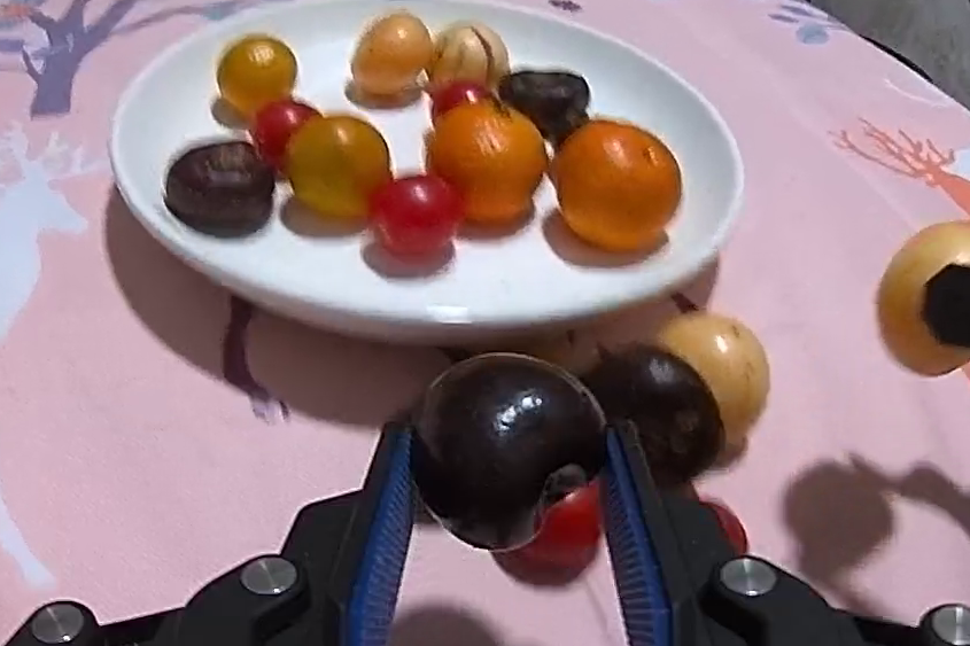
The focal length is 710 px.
Operator: The red tomato near (416, 216) is the goal; which way does the dark plum near (505, 428) move relative to the camera: farther or closer?
Robot: Farther.
Operator: As seen in the frame, should the dark plum near (505, 428) be carried up or down to reach the white plate near (518, 283)?
Robot: Up.
Operator: Answer up or down. In the frame, which way is the red tomato near (416, 216) from the dark plum near (505, 428)?
Robot: Up.
Operator: Hey, quick question: would the red tomato near (416, 216) be too wide for the gripper if the fingers open to 1 cm? Yes or no?
Robot: Yes.
Operator: I'm curious, is the dark plum near (505, 428) narrower than 1 cm? Yes or no?
Robot: No.
Operator: The white plate near (518, 283) stays put; to reach it, must the dark plum near (505, 428) move farther from the camera or closer to it?
Robot: Farther.
